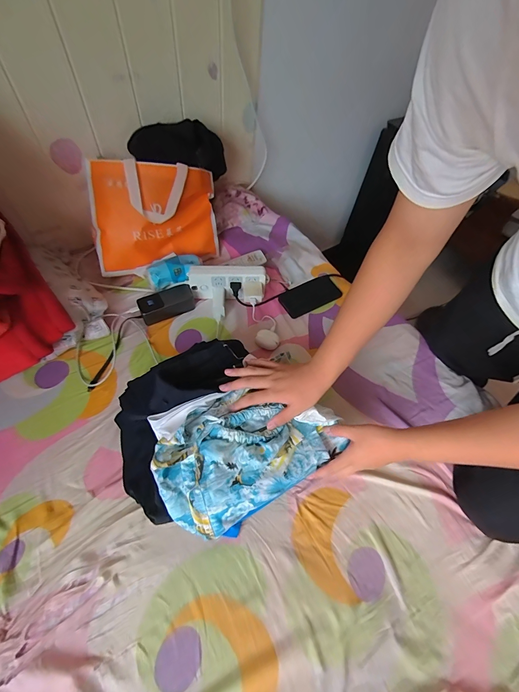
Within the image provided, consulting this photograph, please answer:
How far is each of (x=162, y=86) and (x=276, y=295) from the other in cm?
54.8

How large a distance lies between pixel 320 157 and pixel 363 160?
0.256m

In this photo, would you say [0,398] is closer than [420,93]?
No

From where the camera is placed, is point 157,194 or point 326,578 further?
point 157,194

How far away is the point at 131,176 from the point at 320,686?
964 millimetres

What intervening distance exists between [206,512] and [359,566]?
0.947ft

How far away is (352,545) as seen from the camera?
21.00 inches

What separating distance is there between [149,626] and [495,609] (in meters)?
0.545

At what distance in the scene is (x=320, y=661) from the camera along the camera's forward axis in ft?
1.467

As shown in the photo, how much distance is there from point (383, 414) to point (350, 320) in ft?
0.910

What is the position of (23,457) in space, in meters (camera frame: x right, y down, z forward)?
(-0.440, 0.208, 0.569)

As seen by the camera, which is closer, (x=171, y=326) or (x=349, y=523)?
(x=349, y=523)

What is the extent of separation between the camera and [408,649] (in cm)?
46.3

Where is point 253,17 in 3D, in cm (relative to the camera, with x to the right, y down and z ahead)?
(-1.4, -74.9, 69.6)

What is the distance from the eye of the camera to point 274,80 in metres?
0.852

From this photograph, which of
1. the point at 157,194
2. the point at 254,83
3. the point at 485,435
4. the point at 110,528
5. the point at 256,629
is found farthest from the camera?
the point at 254,83

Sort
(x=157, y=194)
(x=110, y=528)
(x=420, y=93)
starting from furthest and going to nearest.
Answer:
(x=157, y=194), (x=110, y=528), (x=420, y=93)

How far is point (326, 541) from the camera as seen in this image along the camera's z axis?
1.745 ft

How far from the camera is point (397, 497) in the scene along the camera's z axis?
1.902ft

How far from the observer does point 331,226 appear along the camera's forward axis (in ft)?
4.721

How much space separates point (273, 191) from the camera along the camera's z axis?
1.127m

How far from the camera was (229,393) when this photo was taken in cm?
54.0

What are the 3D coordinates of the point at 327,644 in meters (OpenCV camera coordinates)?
(0.102, 0.447, 0.457)
